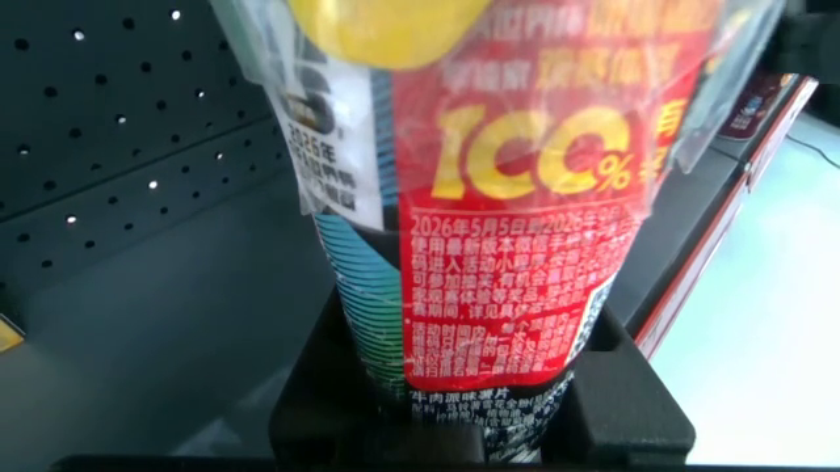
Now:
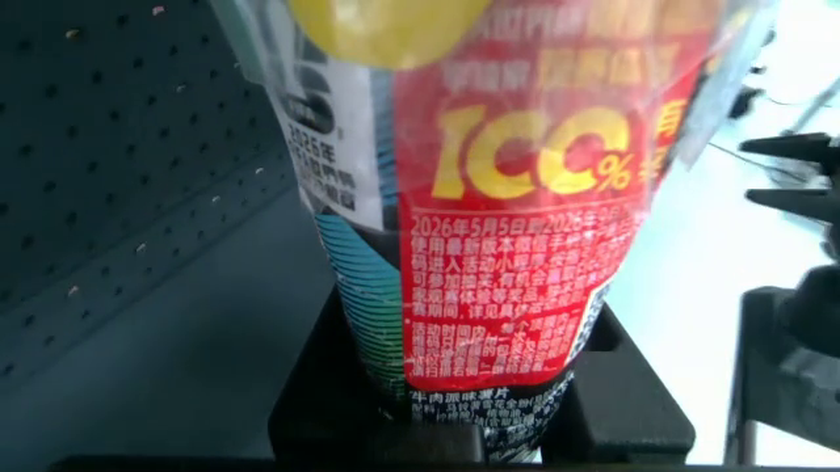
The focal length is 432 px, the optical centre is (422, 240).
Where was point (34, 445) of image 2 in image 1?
[178, 273]
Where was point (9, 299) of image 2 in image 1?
[177, 144]
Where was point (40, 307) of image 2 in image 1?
[195, 160]
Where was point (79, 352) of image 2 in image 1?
[215, 212]
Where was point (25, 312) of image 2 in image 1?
[185, 161]
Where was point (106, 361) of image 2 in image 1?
[237, 223]
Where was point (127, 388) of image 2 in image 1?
[252, 247]
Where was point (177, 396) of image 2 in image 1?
[293, 261]
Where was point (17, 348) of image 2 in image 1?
[174, 192]
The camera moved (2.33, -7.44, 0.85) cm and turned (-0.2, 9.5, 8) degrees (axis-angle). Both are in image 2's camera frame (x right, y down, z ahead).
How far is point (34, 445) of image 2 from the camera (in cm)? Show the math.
Match in image 1: (178, 273)
Lens distortion: small
With the camera's turn undone = (178, 273) rotated by (0.2, -9.5, -8) degrees = (81, 318)
Disparity in y = 318 − 445 = -127 px
Pixels from centre = 318 − 240 = 78 px
Depth = (focal length × move down − pixels from centre × move ahead) ÷ disparity = (432 × (-7.44) − 78 × 0.85) ÷ (-127) = (-3214.08 − 66.3) ÷ (-127) = -3280.38 ÷ (-127) = 25.8 cm
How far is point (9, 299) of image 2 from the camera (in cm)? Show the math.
Match in image 1: (177, 144)
Lens distortion: too large to triangulate
Depth by eye ≈ 25.0 cm
